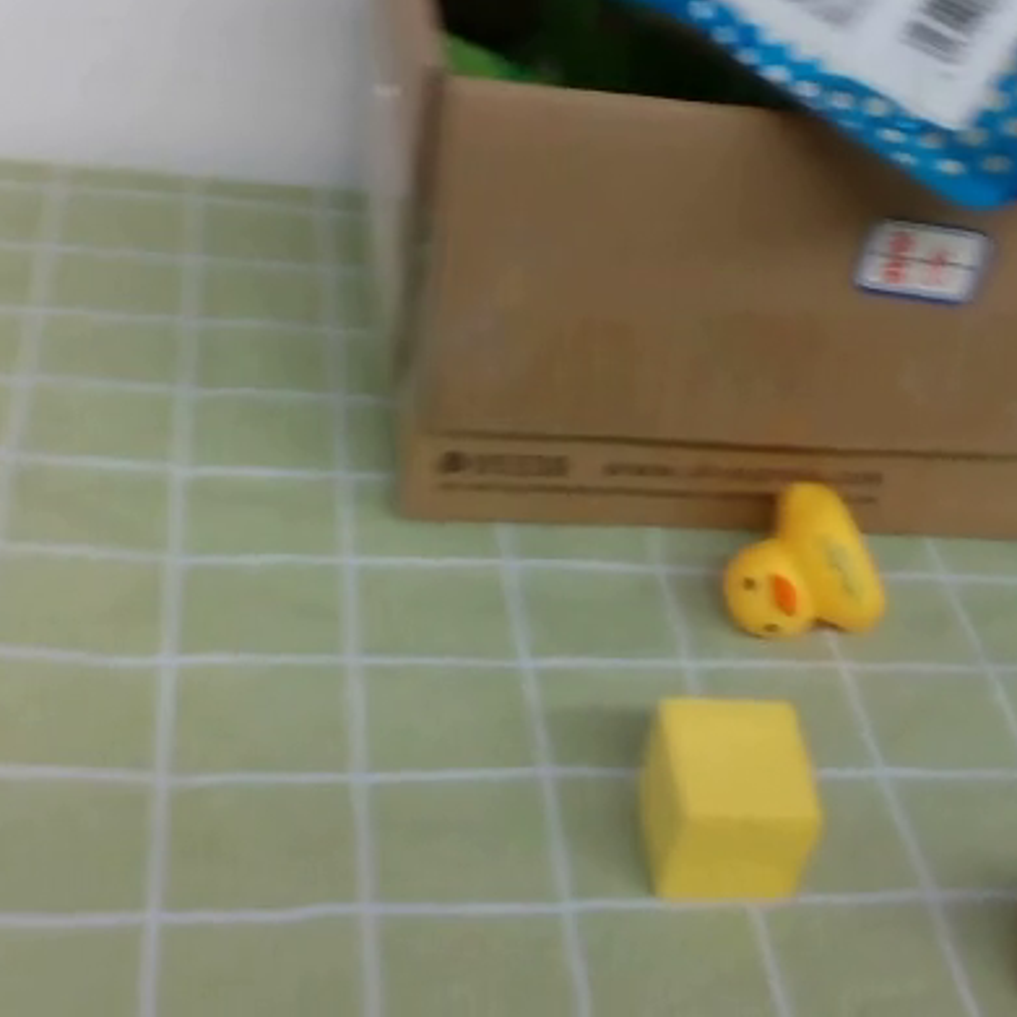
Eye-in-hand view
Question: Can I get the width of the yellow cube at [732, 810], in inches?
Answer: Approx. 1.9 inches

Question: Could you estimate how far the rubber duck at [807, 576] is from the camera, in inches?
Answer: Approx. 18.7 inches

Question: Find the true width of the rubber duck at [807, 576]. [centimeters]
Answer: Approx. 4.3 centimeters

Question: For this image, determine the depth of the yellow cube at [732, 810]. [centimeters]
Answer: Approx. 38.3 centimeters

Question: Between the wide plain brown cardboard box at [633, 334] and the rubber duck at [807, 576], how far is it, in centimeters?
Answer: Approx. 9.1 centimeters

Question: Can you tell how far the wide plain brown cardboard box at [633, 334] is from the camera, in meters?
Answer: Approx. 0.458 meters

